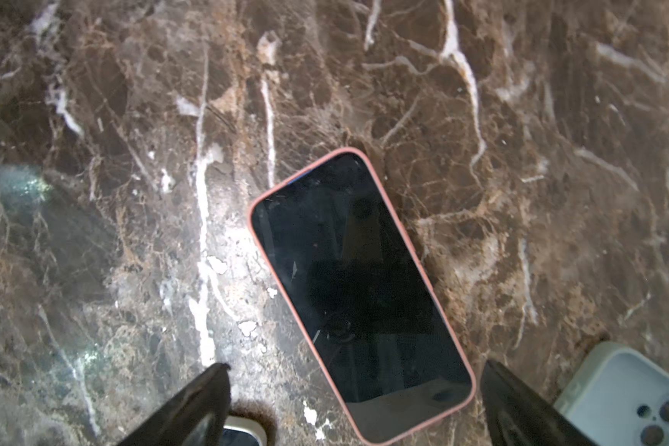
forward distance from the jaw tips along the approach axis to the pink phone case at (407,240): 2.4 in
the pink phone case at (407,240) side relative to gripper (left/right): right
